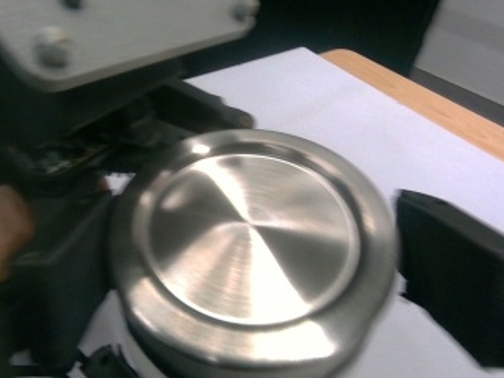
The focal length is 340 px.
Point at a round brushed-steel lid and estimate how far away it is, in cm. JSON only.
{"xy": [252, 240], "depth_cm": 8.9}
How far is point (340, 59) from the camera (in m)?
0.56
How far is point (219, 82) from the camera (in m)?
0.47
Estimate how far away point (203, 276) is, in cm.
8.3
